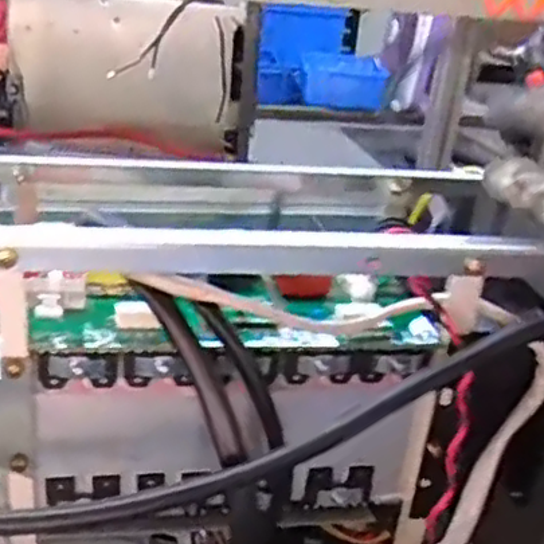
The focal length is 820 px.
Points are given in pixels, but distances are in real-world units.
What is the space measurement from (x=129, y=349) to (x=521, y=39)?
0.980 meters

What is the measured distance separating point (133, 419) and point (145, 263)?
0.310ft

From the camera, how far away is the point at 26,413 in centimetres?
39.6

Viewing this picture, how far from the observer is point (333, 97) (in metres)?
2.107

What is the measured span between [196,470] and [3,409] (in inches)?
4.08

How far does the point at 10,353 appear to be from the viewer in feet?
1.225

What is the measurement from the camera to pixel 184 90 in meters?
1.525

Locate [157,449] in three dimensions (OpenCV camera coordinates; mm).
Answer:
(-60, 94, 424)

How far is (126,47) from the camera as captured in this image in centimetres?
156.4

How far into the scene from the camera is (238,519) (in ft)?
1.242

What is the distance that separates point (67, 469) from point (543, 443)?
27.3 cm

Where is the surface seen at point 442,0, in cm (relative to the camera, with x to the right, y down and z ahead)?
(18.5, -29.2, 94.1)

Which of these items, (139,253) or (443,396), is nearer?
(139,253)

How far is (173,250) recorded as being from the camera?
0.378 meters

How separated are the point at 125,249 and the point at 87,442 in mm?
113

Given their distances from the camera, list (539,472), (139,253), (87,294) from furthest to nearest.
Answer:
(539,472) > (87,294) > (139,253)

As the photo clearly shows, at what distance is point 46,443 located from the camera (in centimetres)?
41.4

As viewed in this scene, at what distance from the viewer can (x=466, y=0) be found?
92.9 centimetres

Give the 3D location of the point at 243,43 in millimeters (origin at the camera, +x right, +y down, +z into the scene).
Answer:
(-50, -385, 1459)

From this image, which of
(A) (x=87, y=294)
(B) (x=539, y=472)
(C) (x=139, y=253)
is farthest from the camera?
(B) (x=539, y=472)

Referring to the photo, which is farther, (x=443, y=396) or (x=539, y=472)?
(x=539, y=472)

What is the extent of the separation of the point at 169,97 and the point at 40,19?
27.9cm
